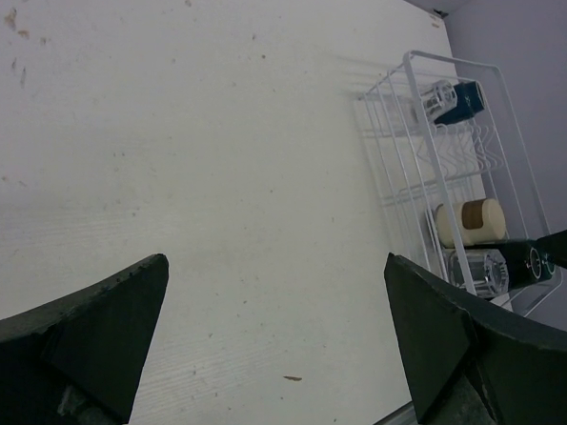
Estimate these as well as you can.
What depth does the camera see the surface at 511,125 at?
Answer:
Close to 0.780 m.
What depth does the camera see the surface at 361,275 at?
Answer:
Close to 0.512 m.
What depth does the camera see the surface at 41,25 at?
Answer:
Close to 0.337 m.
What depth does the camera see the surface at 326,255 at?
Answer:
Close to 0.481 m.
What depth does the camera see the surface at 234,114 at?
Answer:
Close to 0.441 m.
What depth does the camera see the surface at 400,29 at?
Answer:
Close to 0.709 m.
